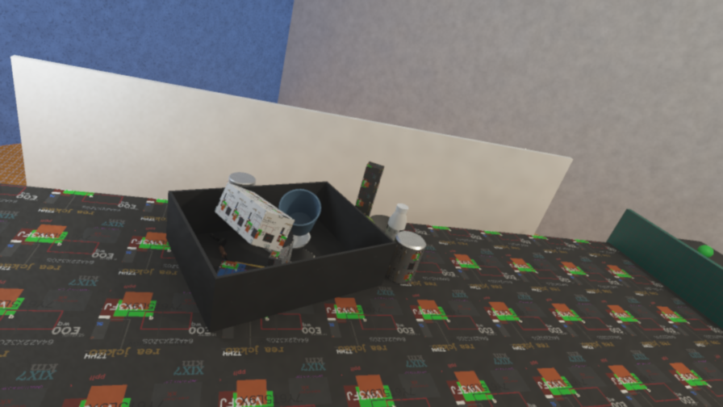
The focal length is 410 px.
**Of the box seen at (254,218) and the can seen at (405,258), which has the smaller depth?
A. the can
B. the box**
B. the box

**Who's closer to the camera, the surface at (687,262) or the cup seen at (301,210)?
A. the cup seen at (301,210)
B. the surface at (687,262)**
A. the cup seen at (301,210)

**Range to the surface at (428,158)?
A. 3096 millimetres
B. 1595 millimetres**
B. 1595 millimetres

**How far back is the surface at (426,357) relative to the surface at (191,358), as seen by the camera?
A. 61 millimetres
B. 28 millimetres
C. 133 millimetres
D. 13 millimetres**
C. 133 millimetres

